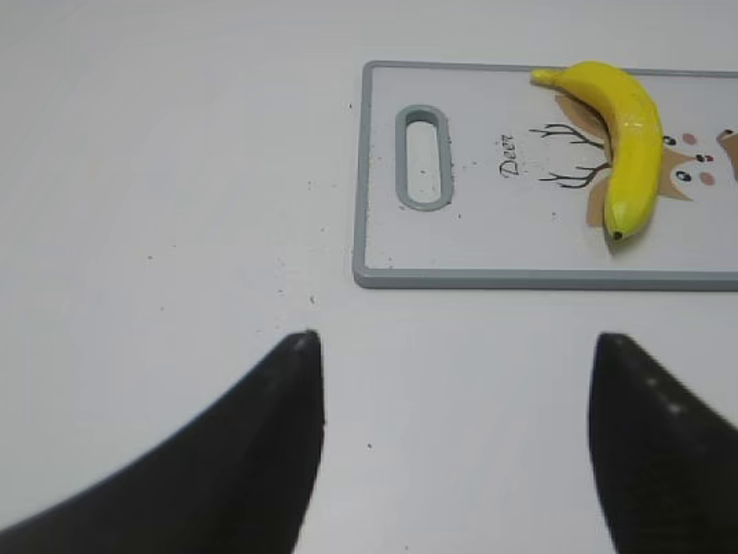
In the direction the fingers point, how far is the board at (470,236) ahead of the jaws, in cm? 30.9
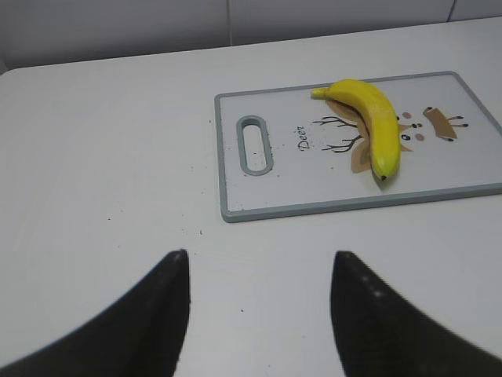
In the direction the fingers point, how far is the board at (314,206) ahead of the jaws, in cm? 28.5
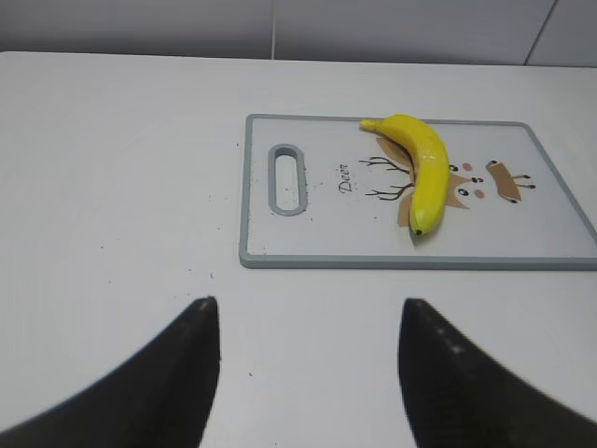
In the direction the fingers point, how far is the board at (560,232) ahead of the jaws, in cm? 33.2
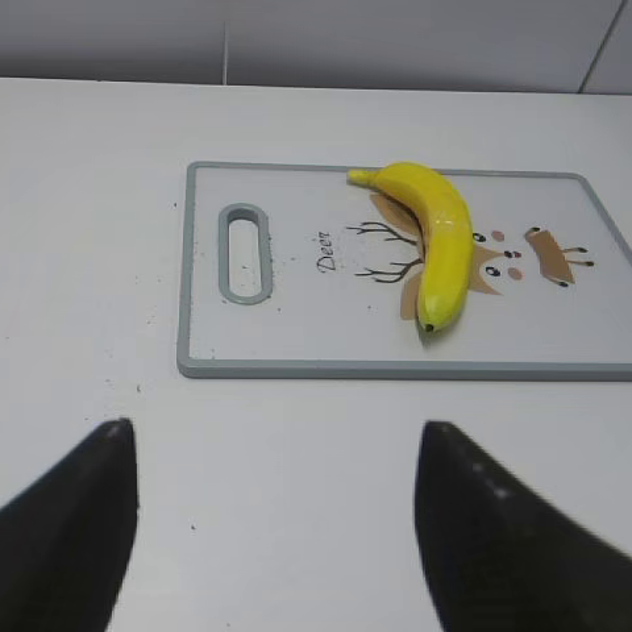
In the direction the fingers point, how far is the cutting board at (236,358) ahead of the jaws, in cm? 28.4
